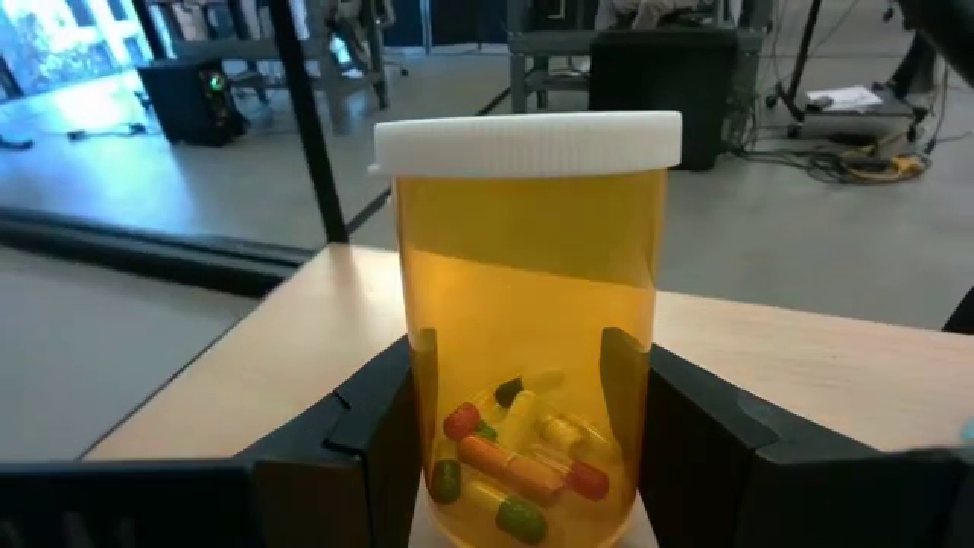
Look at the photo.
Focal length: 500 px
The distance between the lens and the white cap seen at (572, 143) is 5.6 cm.
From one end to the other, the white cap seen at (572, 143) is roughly 4.1 cm.
